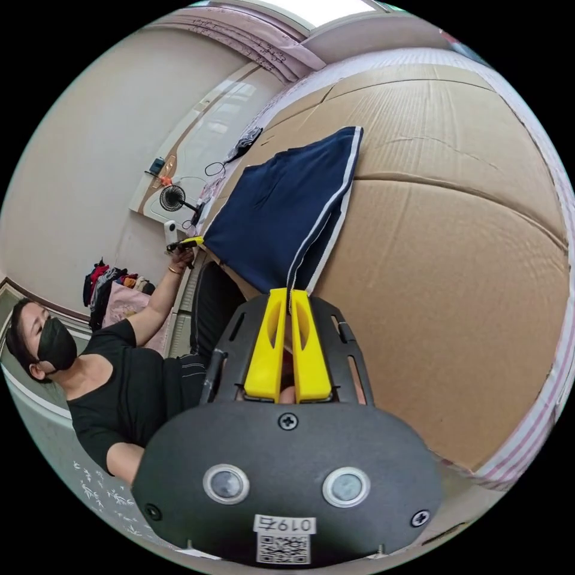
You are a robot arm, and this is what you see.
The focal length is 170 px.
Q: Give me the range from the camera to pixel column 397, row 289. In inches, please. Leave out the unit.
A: 7.8
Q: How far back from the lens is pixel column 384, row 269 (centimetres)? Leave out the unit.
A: 21.6
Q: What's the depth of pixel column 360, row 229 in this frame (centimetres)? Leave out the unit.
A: 25.5
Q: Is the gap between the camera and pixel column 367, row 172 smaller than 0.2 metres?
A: no
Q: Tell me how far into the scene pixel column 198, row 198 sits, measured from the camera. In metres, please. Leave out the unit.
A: 1.559
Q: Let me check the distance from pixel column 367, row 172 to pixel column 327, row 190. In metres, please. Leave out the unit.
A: 0.092
